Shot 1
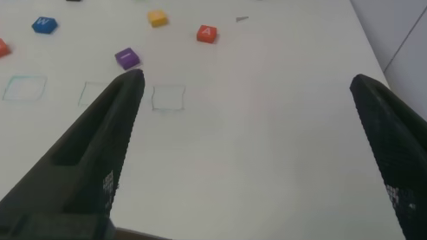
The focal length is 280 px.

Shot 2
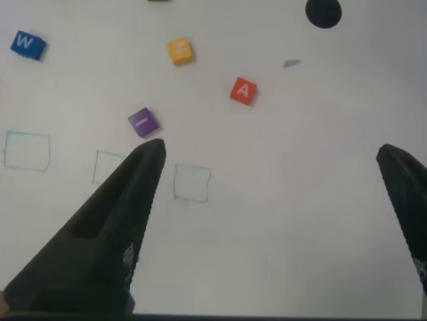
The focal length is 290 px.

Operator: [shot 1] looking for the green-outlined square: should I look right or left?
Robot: Left
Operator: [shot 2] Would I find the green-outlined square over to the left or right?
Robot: Left
